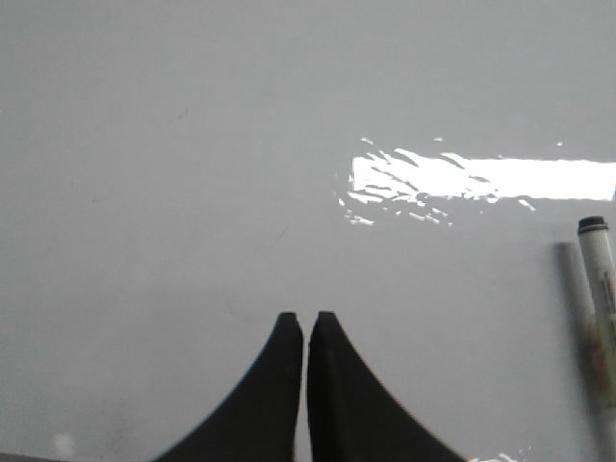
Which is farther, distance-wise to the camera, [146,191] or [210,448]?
[146,191]

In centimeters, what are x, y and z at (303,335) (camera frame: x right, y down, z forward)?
(-0.1, 2.6, 9.8)

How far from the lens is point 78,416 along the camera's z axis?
0.254 m

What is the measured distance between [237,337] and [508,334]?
0.496 feet

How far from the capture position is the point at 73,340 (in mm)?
267

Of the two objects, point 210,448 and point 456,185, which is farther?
point 456,185

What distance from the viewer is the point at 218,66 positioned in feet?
1.084

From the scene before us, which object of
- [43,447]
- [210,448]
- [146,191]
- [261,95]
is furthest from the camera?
[261,95]

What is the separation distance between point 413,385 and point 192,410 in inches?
4.71

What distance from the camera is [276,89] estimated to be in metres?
0.324

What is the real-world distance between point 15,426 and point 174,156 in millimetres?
173

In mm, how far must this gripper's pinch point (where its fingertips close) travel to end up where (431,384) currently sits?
168

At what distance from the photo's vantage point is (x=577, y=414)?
0.821 feet

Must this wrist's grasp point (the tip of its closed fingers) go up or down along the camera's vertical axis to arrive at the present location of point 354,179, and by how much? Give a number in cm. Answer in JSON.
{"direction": "up", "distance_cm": 5.4}

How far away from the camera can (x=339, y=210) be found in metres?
0.294

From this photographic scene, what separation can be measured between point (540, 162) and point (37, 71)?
0.341 meters

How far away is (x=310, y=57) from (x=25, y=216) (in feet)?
0.690

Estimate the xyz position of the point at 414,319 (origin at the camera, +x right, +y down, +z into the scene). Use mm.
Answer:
(60, 61, 270)

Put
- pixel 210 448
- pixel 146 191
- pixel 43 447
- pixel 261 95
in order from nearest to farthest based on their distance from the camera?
1. pixel 210 448
2. pixel 43 447
3. pixel 146 191
4. pixel 261 95

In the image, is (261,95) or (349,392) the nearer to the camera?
(349,392)

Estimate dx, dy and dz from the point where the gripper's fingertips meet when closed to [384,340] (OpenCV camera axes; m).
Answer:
(0.043, 0.039, 0.150)

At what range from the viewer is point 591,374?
0.845 ft

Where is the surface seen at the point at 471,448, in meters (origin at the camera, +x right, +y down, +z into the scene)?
(0.084, 0.121, 0.247)

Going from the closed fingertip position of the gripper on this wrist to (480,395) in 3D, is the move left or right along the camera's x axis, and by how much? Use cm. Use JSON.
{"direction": "right", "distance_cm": 9.2}

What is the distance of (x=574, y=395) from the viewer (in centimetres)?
25.4

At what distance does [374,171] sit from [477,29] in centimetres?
13.6

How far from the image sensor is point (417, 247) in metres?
0.285
